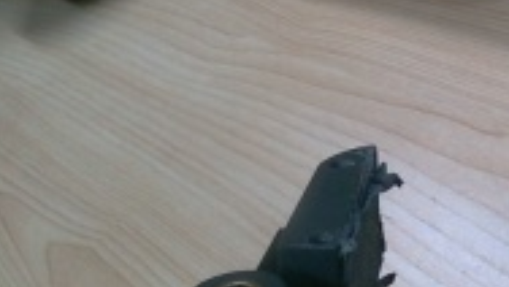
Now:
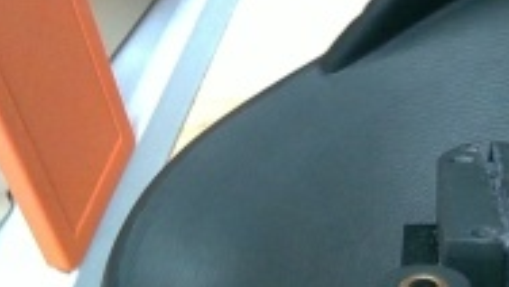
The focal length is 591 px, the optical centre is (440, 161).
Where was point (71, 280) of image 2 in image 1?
out of view
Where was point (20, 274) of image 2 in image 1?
out of view
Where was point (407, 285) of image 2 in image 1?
on the gripper
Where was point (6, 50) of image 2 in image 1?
out of view
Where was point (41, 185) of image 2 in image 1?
out of view
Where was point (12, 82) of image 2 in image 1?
out of view
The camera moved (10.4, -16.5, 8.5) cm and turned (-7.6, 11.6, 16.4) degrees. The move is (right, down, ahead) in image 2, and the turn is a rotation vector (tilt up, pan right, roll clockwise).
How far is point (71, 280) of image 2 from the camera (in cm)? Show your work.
Same point in image 1: out of view, so can't triangulate
Depth by eye ~ 14.4 cm
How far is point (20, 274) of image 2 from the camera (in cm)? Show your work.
Same point in image 1: out of view, so can't triangulate
Depth by eye ~ 15.0 cm
